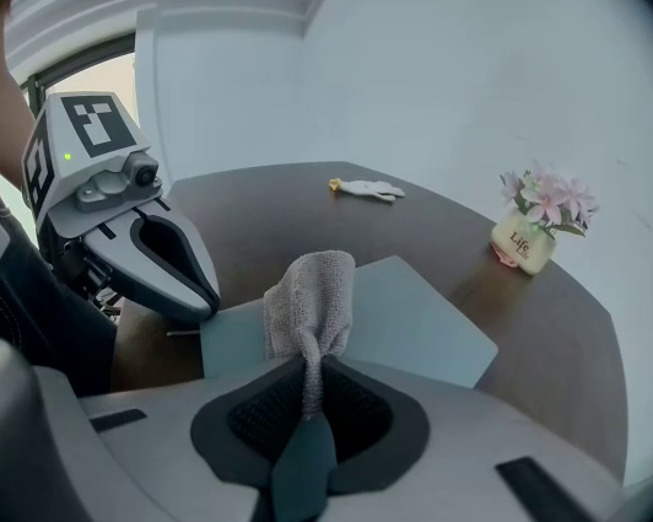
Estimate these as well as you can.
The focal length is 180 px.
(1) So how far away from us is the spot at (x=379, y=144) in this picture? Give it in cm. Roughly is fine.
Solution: ~73 cm
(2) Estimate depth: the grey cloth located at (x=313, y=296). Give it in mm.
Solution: ~123 mm
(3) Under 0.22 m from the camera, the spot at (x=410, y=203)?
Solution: Nope
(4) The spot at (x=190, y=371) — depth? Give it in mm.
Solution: ~109 mm
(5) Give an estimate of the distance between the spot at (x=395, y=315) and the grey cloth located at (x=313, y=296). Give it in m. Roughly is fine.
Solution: ~0.08 m
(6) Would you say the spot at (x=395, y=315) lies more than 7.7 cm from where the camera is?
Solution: Yep
